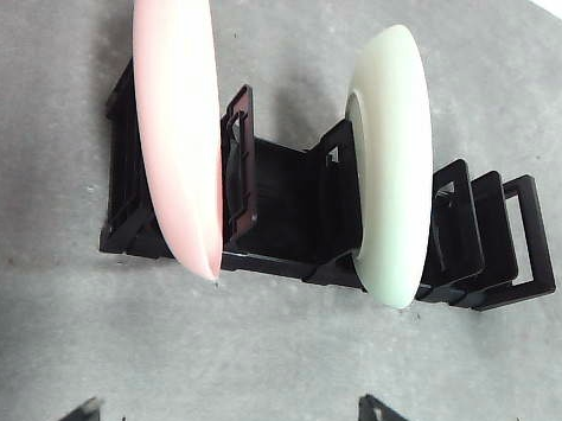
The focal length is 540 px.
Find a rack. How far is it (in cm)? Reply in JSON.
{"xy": [318, 224], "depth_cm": 45.0}
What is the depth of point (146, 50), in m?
0.248
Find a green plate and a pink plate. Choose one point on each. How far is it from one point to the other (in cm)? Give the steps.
Green plate: at (390, 161), depth: about 32.1 cm
Pink plate: at (181, 129), depth: about 25.1 cm
Difference across the image: about 11.8 cm
Depth difference = 32.1 - 25.1 = 7.0 cm
Distance = sqrt(difference across the image^2 + depth difference^2) = sqrt(11.8^2 + 7.0^2) = 13.7 cm
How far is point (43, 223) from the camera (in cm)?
35.7
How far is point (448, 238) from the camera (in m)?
0.498
